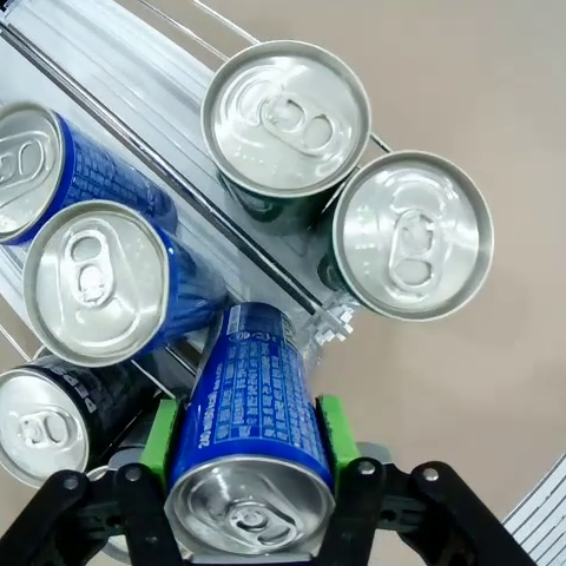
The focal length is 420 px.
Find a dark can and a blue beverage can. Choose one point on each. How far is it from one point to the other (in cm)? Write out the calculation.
Dark can: at (54, 413), depth ~ 14.6 cm
Blue beverage can: at (114, 288), depth ~ 12.3 cm
Gap across the image ~ 6.0 cm
Depth gap = 14.6 - 12.3 = 2.3 cm
Straight-line distance = sqrt(gap across the image**2 + depth gap**2) = sqrt(6.0**2 + 2.3**2) = 6.4 cm
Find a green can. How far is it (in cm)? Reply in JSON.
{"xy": [285, 114], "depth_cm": 12.3}
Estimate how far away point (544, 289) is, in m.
0.257
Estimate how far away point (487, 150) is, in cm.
25.5
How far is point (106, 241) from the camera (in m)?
0.122
